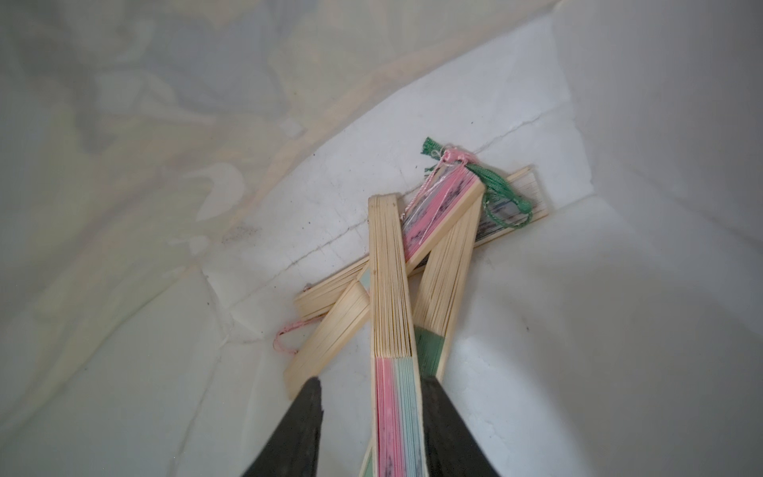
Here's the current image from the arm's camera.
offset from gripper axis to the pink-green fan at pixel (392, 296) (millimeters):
13 to the right / 32 down
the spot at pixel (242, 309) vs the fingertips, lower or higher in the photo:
higher
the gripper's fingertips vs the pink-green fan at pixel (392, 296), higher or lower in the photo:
lower
